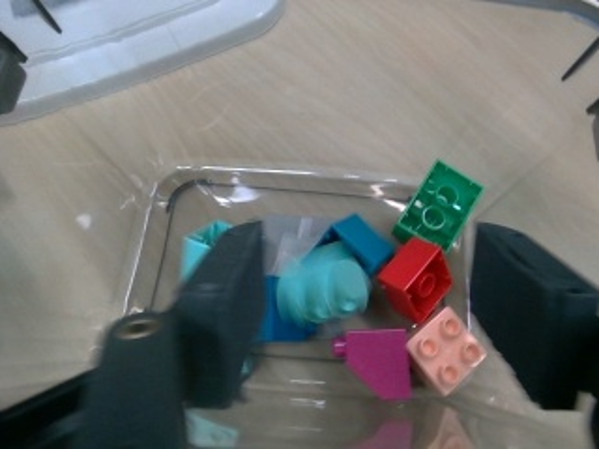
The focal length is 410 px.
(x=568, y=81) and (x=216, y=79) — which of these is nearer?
(x=568, y=81)

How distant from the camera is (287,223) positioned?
0.816ft

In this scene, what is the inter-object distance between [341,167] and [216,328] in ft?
0.665

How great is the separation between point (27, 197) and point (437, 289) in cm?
25.2

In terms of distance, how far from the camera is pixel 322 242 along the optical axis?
23.4 cm

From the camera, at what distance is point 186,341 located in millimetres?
72

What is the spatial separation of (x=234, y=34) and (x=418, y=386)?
10.46 inches

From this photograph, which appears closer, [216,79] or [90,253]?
[90,253]

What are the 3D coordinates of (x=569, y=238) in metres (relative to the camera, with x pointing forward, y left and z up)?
(0.245, -0.172, -0.009)

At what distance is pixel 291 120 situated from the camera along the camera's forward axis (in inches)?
10.85

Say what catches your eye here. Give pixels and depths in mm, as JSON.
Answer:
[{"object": "red brick", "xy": [416, 277], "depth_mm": 199}, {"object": "green brick", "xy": [440, 202], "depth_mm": 223}, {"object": "blue brick", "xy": [362, 242], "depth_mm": 219}, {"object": "salmon brick", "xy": [446, 348], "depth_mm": 198}]

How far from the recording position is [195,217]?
0.831ft

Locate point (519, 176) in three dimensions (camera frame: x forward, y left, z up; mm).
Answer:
(260, -147, 32)

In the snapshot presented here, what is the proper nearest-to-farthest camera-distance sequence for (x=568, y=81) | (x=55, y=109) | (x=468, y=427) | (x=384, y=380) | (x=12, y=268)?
1. (x=568, y=81)
2. (x=384, y=380)
3. (x=468, y=427)
4. (x=12, y=268)
5. (x=55, y=109)

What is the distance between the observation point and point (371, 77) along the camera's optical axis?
11.34 inches

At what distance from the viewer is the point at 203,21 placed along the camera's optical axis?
0.992 ft

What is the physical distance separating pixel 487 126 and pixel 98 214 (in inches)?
10.26

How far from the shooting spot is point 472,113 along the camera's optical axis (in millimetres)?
277
